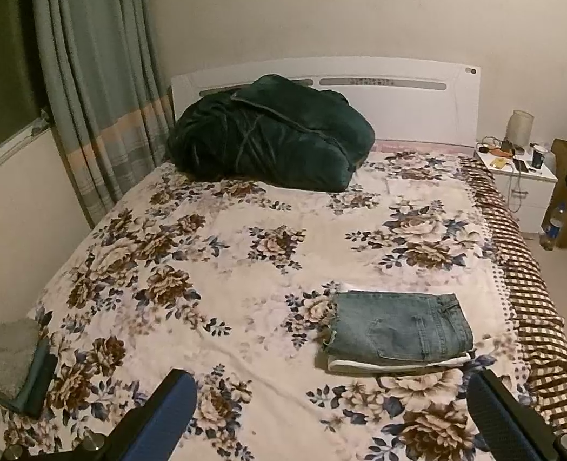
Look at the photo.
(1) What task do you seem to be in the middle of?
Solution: folding or stacking clothes
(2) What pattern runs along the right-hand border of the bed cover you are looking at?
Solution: dark and light checks
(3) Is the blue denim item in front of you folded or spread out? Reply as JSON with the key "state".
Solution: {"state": "folded"}
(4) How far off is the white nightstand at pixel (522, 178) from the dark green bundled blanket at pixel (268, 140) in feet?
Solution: 4.4
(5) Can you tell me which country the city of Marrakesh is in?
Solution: Morocco
